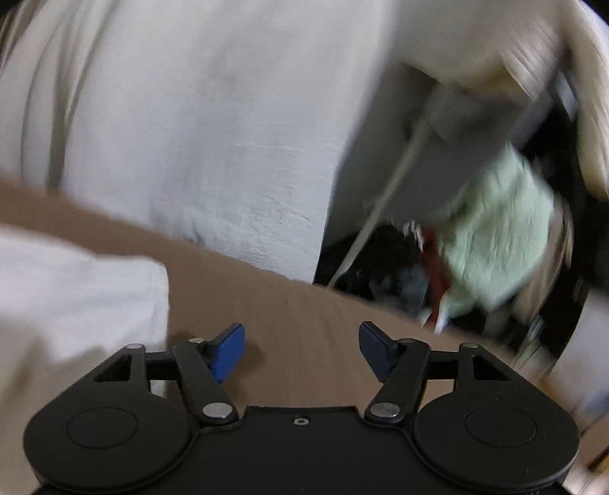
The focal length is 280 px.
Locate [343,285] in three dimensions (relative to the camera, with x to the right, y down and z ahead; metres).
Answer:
(0.107, 0.053, 0.720)

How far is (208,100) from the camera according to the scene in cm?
36.4

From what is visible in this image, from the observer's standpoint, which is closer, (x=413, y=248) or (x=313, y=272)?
(x=313, y=272)

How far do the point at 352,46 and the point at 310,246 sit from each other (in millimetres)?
373

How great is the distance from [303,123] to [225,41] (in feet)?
0.626

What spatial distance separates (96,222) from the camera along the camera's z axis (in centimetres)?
22.1

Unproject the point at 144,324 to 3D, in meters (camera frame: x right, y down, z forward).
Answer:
(-0.096, 0.037, 0.153)

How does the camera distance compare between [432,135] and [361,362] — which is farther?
[432,135]

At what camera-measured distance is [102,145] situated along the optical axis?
0.979 ft

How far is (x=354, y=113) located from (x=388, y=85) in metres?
0.280

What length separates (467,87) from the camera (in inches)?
16.62

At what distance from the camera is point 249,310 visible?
232 mm

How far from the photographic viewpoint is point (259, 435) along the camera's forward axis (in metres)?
0.050

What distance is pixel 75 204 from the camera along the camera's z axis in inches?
8.73

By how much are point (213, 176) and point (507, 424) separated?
437mm

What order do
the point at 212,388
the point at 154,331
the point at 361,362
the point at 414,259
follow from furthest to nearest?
the point at 414,259, the point at 361,362, the point at 154,331, the point at 212,388

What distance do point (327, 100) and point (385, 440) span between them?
457mm

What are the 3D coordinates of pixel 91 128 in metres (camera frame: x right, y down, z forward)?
(-0.290, -0.189, 0.278)

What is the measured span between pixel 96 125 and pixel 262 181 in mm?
270

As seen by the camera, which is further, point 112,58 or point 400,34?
point 400,34

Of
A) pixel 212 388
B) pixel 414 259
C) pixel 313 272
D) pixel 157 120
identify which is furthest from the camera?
pixel 414 259

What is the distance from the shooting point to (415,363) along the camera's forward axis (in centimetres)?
7.9

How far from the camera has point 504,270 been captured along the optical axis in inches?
27.43
